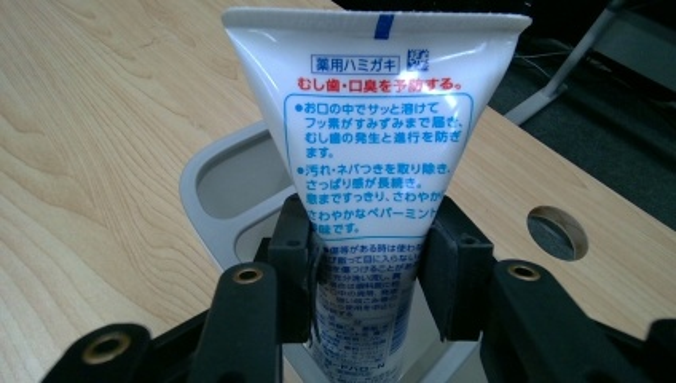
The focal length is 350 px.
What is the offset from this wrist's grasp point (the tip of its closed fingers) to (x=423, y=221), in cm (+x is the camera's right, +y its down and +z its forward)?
(1.1, 0.0, -3.2)

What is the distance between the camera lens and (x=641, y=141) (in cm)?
145.2

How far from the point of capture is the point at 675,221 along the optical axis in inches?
48.08

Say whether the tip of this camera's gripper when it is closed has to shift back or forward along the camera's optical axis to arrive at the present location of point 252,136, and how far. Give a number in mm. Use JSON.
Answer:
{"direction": "forward", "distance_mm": 35}

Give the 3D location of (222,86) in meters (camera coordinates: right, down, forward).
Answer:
(-0.108, -0.098, 0.325)

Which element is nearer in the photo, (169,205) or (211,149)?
(211,149)

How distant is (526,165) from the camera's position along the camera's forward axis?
12.51 inches

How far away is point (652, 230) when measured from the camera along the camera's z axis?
291 mm

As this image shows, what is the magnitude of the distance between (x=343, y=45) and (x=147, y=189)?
0.233m

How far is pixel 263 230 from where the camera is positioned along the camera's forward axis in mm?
128

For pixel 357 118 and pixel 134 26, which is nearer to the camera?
pixel 357 118

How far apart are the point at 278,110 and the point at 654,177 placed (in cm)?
177.3

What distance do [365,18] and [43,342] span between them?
9.38 inches

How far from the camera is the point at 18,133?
266 mm

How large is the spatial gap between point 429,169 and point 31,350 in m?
0.235

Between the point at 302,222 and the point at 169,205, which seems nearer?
the point at 302,222

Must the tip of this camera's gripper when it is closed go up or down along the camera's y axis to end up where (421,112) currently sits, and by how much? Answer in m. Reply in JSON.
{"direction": "up", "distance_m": 0.023}

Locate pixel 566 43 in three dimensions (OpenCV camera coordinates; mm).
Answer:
(1165, -748, 1745)

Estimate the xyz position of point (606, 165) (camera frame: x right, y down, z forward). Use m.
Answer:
(1.053, -0.102, 1.344)

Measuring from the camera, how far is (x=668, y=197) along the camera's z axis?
4.218 feet

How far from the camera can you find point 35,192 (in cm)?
24.0

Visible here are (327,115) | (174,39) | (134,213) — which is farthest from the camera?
(174,39)

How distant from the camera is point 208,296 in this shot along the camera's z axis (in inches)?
8.46

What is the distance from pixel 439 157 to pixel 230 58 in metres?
0.328

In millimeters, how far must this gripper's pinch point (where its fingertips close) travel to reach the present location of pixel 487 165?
237

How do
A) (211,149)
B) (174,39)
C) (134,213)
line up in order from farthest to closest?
(174,39), (134,213), (211,149)
